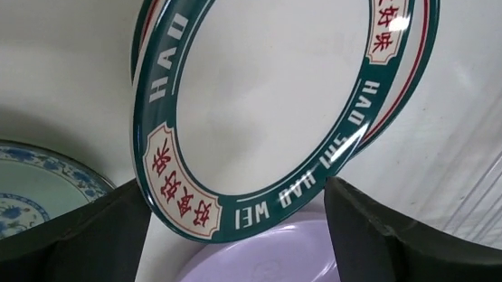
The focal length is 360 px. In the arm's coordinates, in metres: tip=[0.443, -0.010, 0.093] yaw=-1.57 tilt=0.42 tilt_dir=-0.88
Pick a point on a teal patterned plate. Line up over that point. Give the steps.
Teal patterned plate: pixel (15, 185)
Spot straight below the gripper: (203, 113)
Offset right in the image ≈ -0.110 m
Offset up in the image ≈ -0.036 m
Image right, in the arm's axes = (cos(yaw), sin(yaw)) = (cos(-1.57), sin(-1.57)) = (0.001, -1.000)
Image up, in the arm's axes = (-sin(yaw), cos(yaw)) = (1.000, 0.001)
Move = offset right * image right + offset up * image up = -0.110 * (0.001, -1.000) + (-0.036) * (1.000, 0.001) = (-0.036, 0.110) m
Target = tip + move = (0.443, -0.010) + (-0.036, 0.110) = (0.407, 0.100) m
Length of the move = sqrt((-0.036)^2 + 0.110^2) = 0.116 m
Lined up before the move (within 0.02 m)? 0.116 >= 0.02, so no
